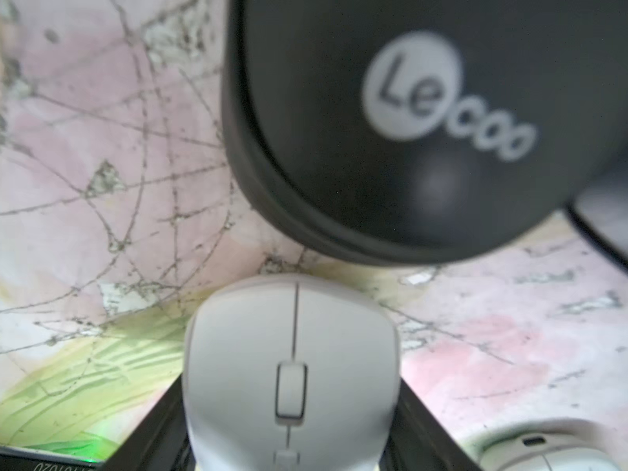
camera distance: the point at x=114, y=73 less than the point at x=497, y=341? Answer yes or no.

Yes

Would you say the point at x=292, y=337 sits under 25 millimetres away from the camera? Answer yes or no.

No

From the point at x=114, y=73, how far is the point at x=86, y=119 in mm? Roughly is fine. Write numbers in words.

Thirteen millimetres

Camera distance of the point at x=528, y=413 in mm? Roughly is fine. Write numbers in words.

One hundred twenty-nine millimetres

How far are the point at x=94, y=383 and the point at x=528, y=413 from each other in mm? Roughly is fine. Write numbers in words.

One hundred ninety-two millimetres

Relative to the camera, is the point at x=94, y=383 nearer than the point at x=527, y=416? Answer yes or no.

Yes

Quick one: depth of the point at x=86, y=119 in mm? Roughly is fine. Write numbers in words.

Fifty-five millimetres

